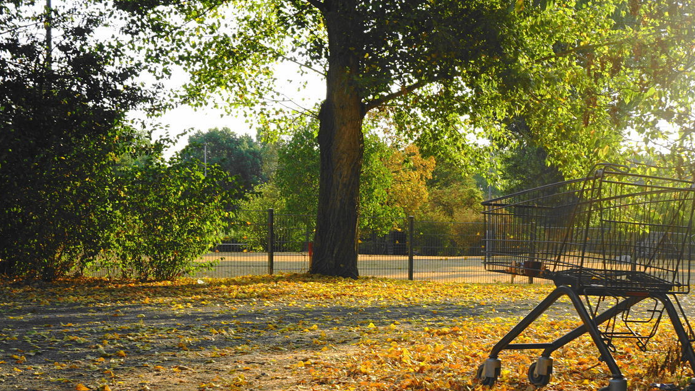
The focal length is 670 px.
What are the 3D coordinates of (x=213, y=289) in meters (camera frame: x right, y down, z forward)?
(-2.42, 1.70, 12.19)

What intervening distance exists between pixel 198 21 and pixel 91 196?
17.9 ft

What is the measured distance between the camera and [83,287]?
12188 mm

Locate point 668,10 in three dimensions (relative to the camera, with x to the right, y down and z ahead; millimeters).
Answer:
(3426, -1975, 7106)

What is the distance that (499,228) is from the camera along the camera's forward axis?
195 inches

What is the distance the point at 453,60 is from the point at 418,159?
2804 centimetres

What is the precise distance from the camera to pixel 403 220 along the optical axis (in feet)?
59.9

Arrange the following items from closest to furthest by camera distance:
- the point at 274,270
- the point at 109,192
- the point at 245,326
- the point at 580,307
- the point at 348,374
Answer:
1. the point at 580,307
2. the point at 348,374
3. the point at 245,326
4. the point at 109,192
5. the point at 274,270

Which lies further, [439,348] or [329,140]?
[329,140]

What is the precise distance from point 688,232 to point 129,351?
504cm

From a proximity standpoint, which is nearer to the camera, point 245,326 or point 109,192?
point 245,326

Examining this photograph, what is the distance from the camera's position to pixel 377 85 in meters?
12.5

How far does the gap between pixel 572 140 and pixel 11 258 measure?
12.1 m

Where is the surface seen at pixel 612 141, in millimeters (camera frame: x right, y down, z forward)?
(2871, -579, 7223)

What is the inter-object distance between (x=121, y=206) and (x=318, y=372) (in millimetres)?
8500

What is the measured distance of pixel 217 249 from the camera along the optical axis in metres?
15.9

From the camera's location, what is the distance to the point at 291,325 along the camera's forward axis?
326 inches

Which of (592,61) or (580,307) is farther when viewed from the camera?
(592,61)

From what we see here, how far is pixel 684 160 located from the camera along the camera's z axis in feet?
21.8

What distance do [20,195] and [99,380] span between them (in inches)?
334

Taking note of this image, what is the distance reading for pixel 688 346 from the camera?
13.2ft

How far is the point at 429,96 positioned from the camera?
14723 millimetres

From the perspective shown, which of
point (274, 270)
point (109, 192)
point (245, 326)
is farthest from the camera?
point (274, 270)
